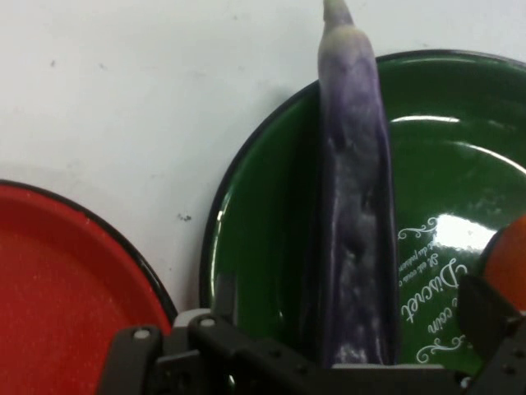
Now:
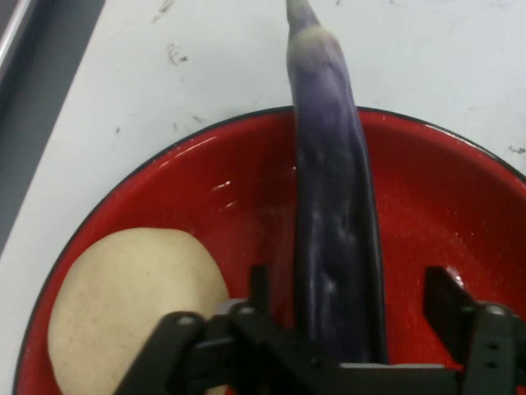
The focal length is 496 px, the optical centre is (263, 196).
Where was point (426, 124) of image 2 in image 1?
[69, 205]
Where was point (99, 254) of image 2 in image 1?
out of view
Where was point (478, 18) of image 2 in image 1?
[174, 89]
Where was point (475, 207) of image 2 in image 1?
[115, 282]
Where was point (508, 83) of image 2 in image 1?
[188, 155]
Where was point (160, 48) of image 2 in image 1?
out of view
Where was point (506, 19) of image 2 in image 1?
[199, 91]
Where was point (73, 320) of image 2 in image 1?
out of view
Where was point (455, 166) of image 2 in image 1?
[93, 245]
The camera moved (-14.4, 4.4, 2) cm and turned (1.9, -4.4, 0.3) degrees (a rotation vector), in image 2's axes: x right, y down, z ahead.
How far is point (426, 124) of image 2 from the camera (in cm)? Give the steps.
In image 1: (69, 205)
Lens distortion: small
Without the rotation = (69, 205) rotated by (-1.9, 4.4, -0.3) degrees = (112, 222)
Parallax in x = 112 - 426 = -314 px
Pixels from centre = 112 - 263 = -151 px
Depth = (focal length * move right - pixels from centre * move ahead) / parallax = (496 * (-14.4) - (-151) * 2) / (-314) = (-7142.4 - (-302)) / (-314) = -6840.4 / (-314) = 21.8 cm
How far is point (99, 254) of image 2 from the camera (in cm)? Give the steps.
In image 1: out of view, so can't triangulate
Depth by eye: about 19.5 cm
